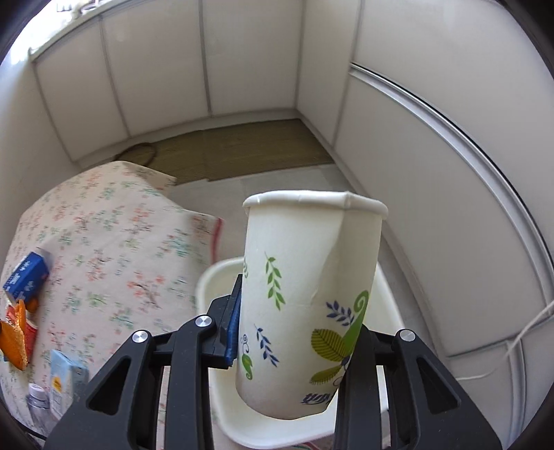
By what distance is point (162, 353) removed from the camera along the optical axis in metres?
0.061

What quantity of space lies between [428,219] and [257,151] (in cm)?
65.6

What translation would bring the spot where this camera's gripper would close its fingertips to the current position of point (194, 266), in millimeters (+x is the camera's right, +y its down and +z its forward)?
(-102, 11, 129)

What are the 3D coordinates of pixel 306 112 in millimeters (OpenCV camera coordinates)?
(140, -504, 816)

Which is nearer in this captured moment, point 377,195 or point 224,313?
point 224,313

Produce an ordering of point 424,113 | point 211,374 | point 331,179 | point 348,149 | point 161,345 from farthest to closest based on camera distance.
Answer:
1. point 331,179
2. point 348,149
3. point 424,113
4. point 211,374
5. point 161,345

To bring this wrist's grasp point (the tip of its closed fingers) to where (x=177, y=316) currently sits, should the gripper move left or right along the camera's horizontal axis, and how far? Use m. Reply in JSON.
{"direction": "left", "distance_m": 0.108}

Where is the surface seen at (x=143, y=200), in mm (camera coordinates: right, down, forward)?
(-212, -47, 300)

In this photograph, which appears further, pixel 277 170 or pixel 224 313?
pixel 277 170

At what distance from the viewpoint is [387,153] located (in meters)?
0.439

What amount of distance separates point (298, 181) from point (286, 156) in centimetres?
14.6

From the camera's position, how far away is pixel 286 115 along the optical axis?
3.105ft

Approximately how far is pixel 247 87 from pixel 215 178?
441 millimetres

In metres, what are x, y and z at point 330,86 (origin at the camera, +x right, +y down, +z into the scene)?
(0.188, -0.475, 0.579)

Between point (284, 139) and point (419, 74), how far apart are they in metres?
0.656

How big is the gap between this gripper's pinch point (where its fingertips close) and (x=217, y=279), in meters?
0.131

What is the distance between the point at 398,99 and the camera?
341 mm

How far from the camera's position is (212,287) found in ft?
0.773

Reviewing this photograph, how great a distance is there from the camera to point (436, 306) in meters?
0.351

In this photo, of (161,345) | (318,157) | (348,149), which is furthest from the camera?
(318,157)

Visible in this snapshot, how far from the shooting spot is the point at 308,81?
70.2cm

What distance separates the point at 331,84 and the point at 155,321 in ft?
2.478

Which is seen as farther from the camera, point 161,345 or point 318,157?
point 318,157

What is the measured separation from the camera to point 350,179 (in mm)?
691

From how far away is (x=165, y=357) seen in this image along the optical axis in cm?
6.2

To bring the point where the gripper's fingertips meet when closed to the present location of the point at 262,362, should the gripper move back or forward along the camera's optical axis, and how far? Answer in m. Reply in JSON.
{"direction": "back", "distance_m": 0.070}

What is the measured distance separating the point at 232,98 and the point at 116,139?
1.904 feet
